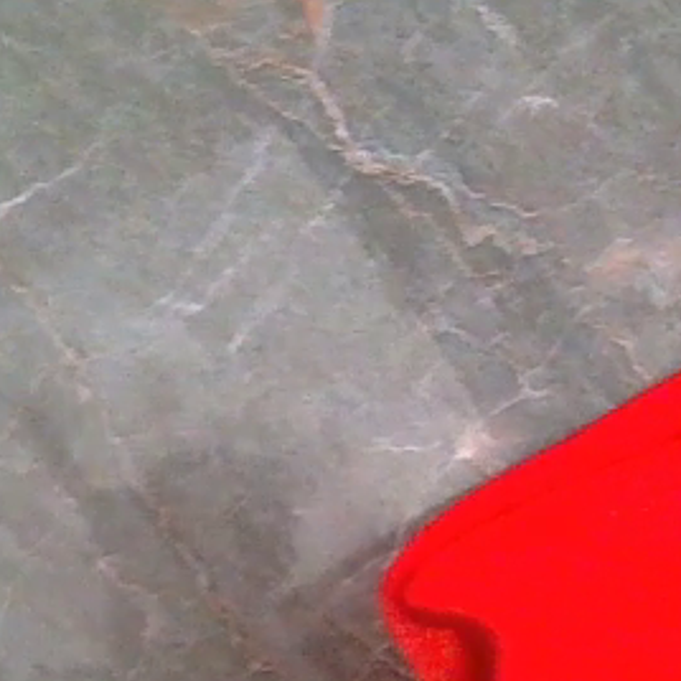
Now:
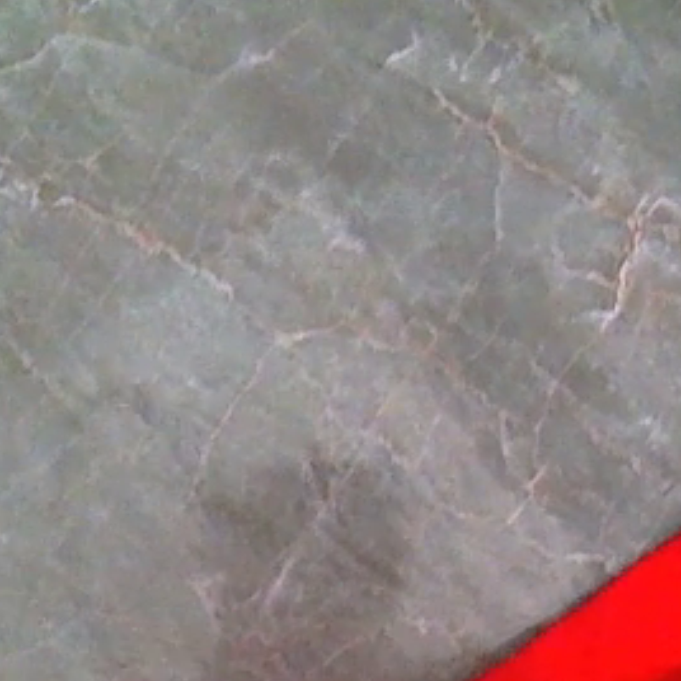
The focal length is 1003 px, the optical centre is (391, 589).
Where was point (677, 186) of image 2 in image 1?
out of view
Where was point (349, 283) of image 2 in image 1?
out of view
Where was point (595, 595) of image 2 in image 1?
out of view
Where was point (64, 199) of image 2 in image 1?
out of view
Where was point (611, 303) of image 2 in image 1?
out of view
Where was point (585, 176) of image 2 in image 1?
out of view
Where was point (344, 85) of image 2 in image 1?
out of view
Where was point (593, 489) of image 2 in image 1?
out of view
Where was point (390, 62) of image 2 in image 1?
out of view
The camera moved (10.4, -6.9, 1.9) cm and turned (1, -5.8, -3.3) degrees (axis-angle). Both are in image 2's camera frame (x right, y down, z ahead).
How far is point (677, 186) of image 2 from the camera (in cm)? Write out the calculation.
Same point in image 1: out of view, so can't triangulate
Depth ~ 15.1 cm
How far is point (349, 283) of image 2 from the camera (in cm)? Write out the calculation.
Same point in image 1: out of view, so can't triangulate
Depth ~ 14.7 cm
